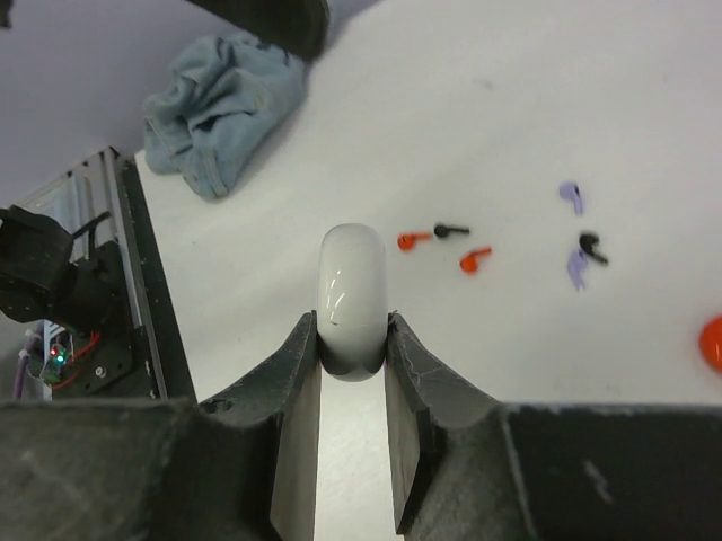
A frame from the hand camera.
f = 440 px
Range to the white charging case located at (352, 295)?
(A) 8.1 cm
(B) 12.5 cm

(B)

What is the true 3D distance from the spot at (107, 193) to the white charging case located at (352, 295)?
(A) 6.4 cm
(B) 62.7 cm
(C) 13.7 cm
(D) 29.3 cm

(B)

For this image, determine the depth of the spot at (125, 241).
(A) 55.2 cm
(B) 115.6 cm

(A)

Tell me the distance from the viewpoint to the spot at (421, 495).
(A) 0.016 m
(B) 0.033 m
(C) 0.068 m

(C)

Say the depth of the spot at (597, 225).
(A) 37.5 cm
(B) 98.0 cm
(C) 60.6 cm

(A)

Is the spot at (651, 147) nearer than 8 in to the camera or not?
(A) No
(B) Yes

(A)

